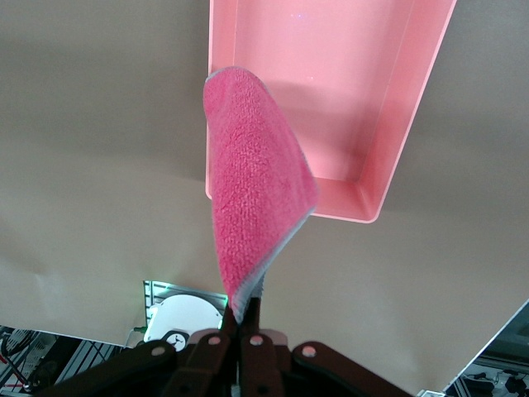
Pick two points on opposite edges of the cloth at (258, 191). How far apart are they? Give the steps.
Actual size ≈ 5.7 cm
Edges: (211, 198), (314, 183)
Apparent size = √((314 - 211)² + (198 - 183)²) = 104 px
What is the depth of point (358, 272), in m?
0.62
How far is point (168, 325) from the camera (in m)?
0.65
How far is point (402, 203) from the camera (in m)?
0.54
